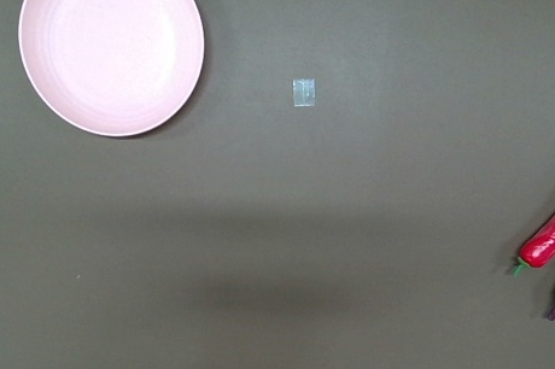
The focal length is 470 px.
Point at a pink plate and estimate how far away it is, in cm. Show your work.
Pixel: (110, 31)
Edges: (19, 39), (203, 39)
Apparent size = 203 - 19 = 184 px
Real size ≈ 19.6 cm
Depth = focal length · real size / apparent size = 470 · 19.6 / 184 = 50.1 cm
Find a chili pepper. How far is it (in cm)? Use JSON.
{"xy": [549, 239], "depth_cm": 53.9}
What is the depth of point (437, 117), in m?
0.54
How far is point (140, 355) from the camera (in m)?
0.59
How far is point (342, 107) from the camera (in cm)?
53.5
